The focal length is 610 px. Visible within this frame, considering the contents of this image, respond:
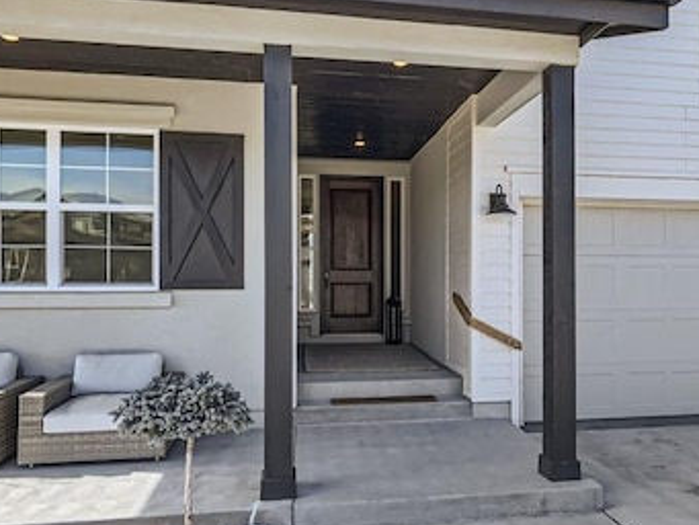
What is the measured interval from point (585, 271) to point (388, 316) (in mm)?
3257

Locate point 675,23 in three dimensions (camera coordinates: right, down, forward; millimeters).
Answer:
(3278, -2390, 5977)

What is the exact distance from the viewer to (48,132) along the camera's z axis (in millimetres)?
5513

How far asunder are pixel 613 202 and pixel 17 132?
5.52 meters

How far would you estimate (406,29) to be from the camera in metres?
3.95

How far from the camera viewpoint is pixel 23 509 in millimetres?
3690

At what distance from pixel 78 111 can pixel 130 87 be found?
0.48 meters

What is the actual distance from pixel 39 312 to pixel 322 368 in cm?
268

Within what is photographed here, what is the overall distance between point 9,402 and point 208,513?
1998 mm

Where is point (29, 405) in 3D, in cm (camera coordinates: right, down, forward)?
(-223, 101, 445)

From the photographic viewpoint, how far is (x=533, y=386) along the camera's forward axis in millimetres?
5928

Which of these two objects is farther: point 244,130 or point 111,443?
point 244,130

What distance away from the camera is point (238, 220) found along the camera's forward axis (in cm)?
561

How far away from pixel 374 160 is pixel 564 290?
16.8ft

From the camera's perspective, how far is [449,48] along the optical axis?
4.00 meters

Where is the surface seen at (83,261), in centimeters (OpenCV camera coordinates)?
(-232, 0, 558)

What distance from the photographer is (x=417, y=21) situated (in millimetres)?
3901

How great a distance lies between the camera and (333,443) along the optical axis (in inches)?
194

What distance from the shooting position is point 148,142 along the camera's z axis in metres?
5.63

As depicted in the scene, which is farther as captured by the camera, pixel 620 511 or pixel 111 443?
pixel 111 443

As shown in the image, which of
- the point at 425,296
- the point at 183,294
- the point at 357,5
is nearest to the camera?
the point at 357,5

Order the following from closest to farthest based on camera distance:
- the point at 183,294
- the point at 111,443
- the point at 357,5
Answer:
the point at 357,5, the point at 111,443, the point at 183,294

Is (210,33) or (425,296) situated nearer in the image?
(210,33)
